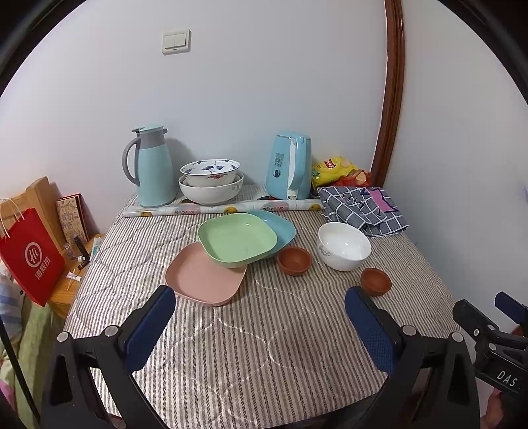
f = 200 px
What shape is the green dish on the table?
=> The green dish is round.
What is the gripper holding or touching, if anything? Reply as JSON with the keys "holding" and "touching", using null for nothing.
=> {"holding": null, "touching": null}
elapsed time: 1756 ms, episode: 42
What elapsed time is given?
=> The elapsed time is 1756 ms.
Would you say the large white ceramic bowl @ column 211, row 191 or the pale green plate @ column 237, row 238 is farther from the camera?
=> the large white ceramic bowl
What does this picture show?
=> It shows a table with a striped cover, set with dishes and jugs against a pale wall, with black gripper parts in the foreground.
